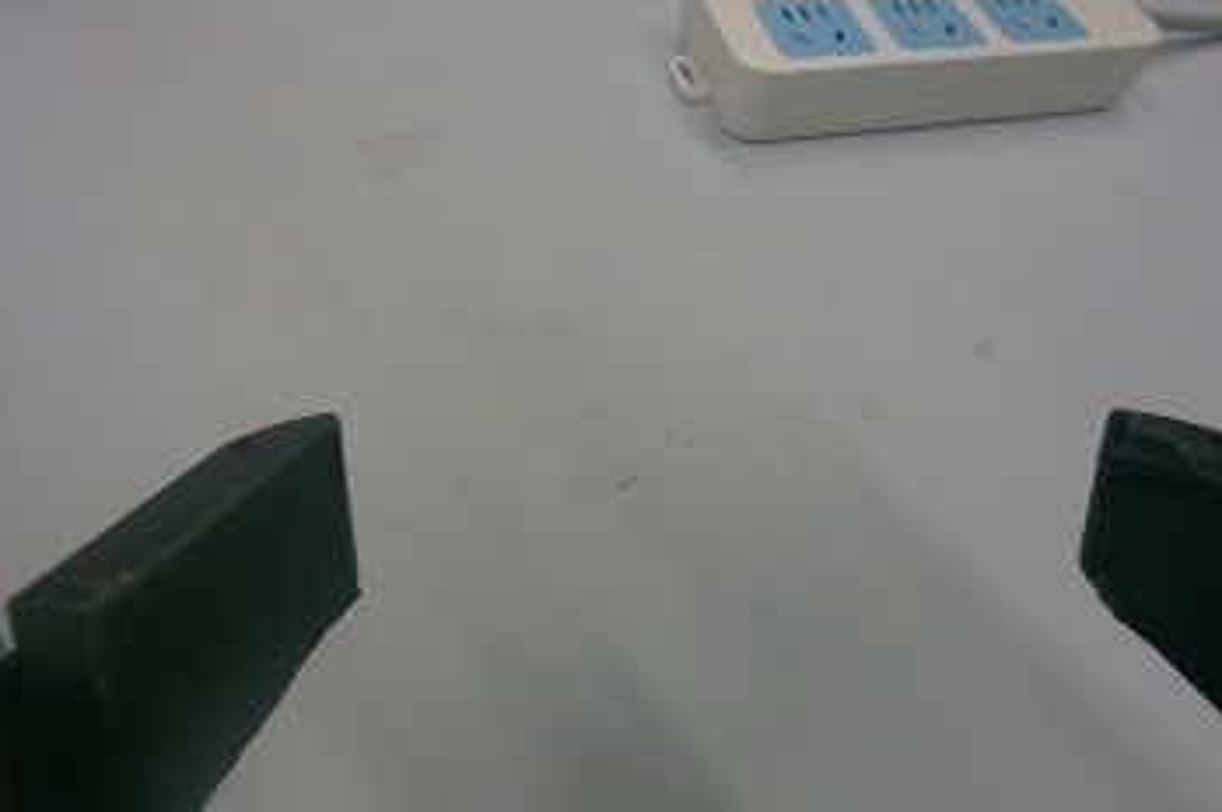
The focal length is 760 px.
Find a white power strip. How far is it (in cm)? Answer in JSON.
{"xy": [824, 50], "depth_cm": 24.5}
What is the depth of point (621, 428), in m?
0.193
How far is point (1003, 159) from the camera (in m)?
0.271
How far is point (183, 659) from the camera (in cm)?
6.4
